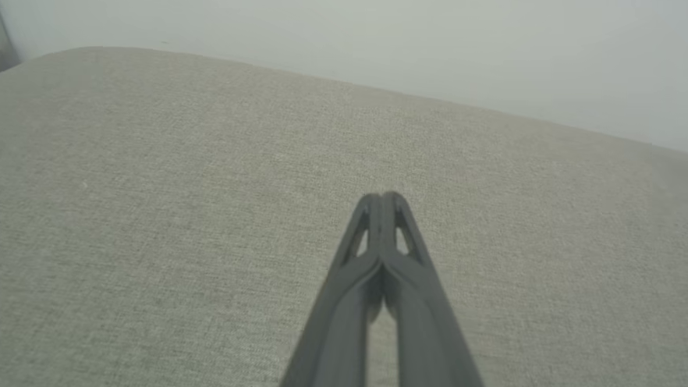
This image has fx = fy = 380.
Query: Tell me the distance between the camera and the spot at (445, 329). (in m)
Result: ~0.065 metres.
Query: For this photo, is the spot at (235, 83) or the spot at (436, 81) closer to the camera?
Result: The spot at (235, 83).
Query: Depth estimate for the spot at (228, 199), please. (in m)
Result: ~0.267 metres.
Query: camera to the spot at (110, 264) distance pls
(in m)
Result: ~0.223 metres.
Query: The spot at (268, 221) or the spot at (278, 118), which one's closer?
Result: The spot at (268, 221).
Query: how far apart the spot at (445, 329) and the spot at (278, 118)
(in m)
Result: ~0.316 metres.
